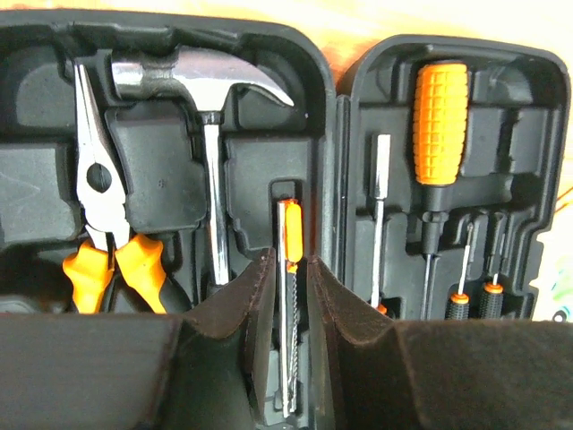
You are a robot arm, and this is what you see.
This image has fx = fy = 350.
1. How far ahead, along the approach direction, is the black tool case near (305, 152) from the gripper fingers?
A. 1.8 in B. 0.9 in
A.
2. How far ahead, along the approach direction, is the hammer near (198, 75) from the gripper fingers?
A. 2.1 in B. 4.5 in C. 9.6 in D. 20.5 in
A.
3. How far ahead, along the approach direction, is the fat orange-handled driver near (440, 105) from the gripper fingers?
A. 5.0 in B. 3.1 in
B.
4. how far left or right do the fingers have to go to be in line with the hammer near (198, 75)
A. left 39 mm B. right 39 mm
A.
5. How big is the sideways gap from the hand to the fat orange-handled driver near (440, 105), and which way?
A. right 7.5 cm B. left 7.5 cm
A.
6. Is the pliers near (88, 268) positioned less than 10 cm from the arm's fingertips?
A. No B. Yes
B.
